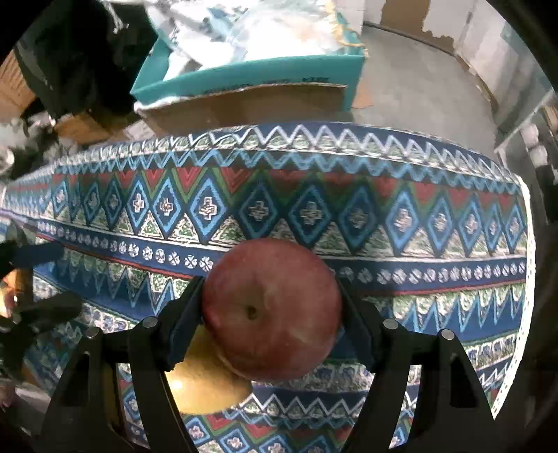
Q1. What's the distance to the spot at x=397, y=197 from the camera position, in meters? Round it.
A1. about 0.14 m

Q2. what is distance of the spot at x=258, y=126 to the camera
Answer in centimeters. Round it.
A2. about 15 cm

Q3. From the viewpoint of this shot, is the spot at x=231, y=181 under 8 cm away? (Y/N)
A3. N

